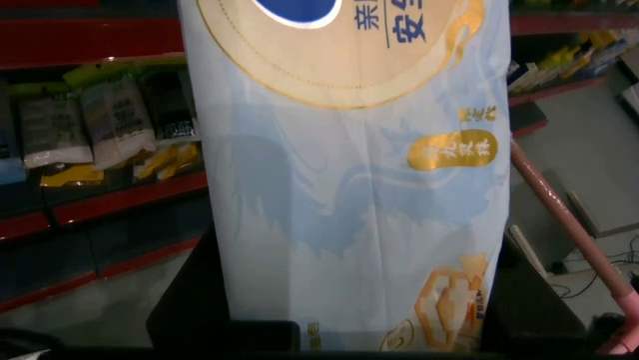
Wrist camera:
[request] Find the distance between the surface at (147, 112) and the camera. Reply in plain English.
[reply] Around 62.5 cm.
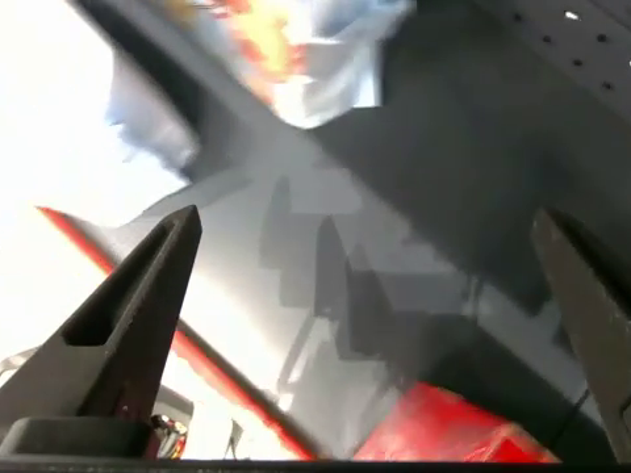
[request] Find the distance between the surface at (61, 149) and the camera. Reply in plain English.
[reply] Around 16.9 cm.
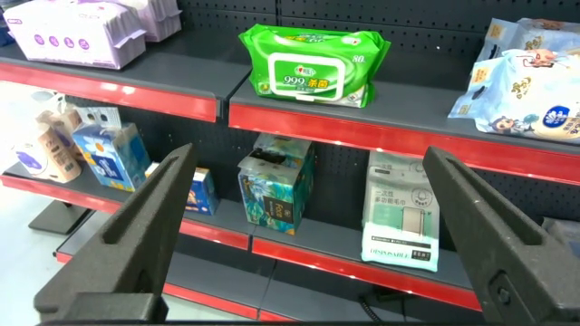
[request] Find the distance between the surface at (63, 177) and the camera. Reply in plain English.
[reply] Around 84.2 cm.
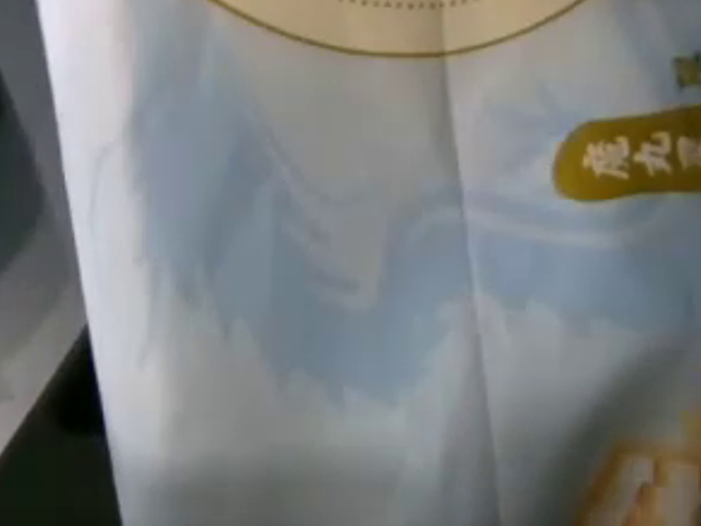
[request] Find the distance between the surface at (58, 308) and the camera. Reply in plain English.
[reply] Around 18.0 cm.
